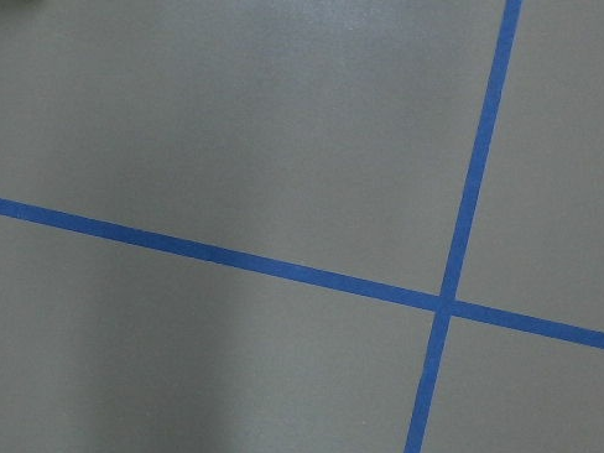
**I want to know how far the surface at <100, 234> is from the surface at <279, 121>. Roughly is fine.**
13 cm.

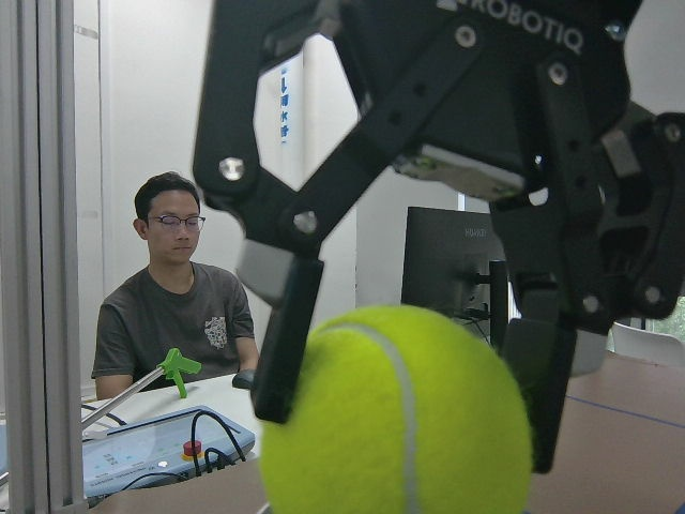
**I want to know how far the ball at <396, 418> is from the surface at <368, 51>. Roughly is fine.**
8 cm.

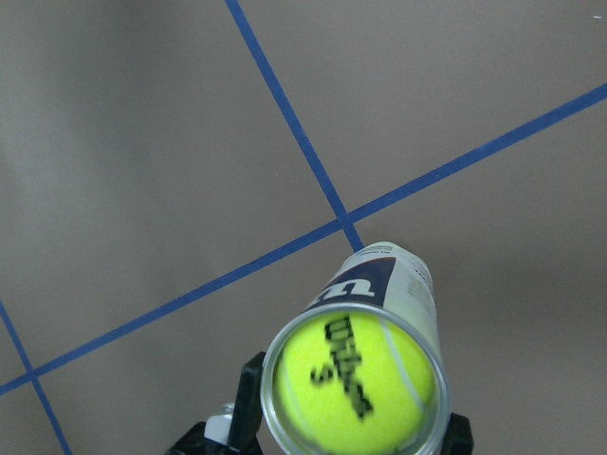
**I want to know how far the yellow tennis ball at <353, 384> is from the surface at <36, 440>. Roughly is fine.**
51 cm.

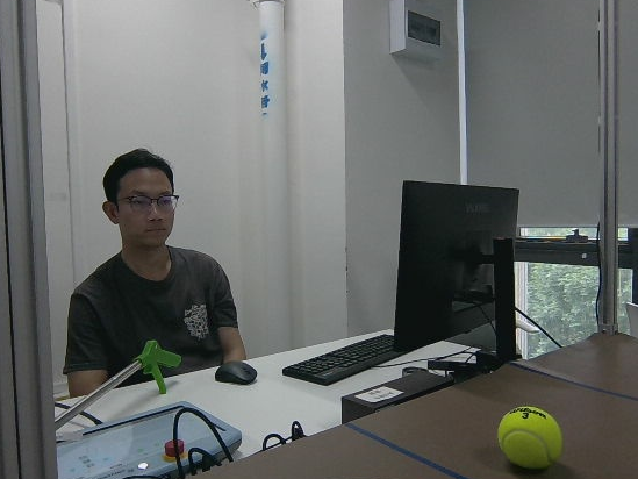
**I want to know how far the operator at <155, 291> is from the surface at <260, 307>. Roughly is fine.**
116 cm.

